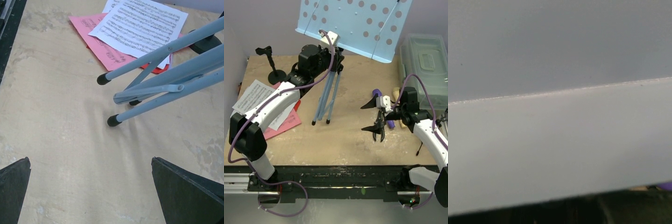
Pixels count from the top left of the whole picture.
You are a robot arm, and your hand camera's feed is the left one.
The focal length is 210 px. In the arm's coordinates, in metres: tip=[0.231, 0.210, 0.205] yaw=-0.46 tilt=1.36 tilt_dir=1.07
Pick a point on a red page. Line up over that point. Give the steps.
Red page: pixel (94, 38)
Where the gripper would land: (66, 214)
Offset right in the image ~ 0.042 m
Offset up in the image ~ 0.408 m
Image right, in the arm's axes = (cos(yaw), sin(yaw)) = (cos(-0.46), sin(-0.46)) = (0.896, -0.444)
Image up, in the arm's axes = (-sin(yaw), cos(yaw)) = (0.444, 0.896)
Move = offset right * image right + offset up * image up = 0.042 * (0.896, -0.444) + 0.408 * (0.444, 0.896) = (0.219, 0.347) m
Target = tip + move = (0.231, 0.210) + (0.219, 0.347) = (0.450, 0.557) m
Length of the move = sqrt(0.219**2 + 0.347**2) = 0.410 m
Already lined up (within 0.02 m)? 0.410 >= 0.02, so no
